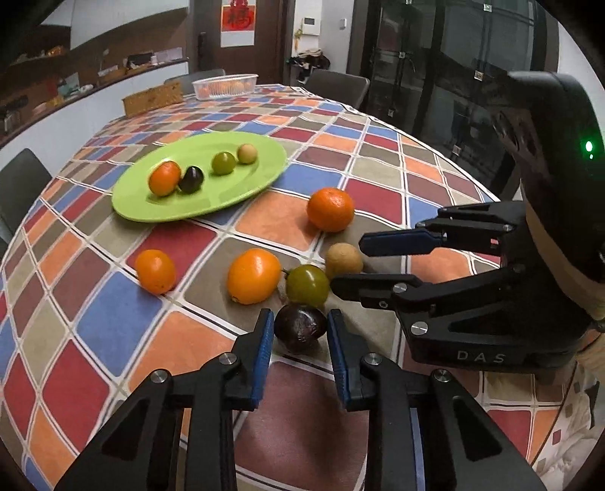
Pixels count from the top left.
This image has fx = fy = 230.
Compare the depth of the round olive-green fruit at [307, 285] and the lime-green oval plate at [242, 192]. Which is farther? Answer in a sentence. Answer: My answer is the lime-green oval plate.
what depth is the dark purple round fruit at [301, 328] at
(in metres) Round it. Answer in a sentence. Answer: That's 0.12 meters.
Is the width of the dark purple round fruit at [301, 328] above 0.06 meters? Answer: no
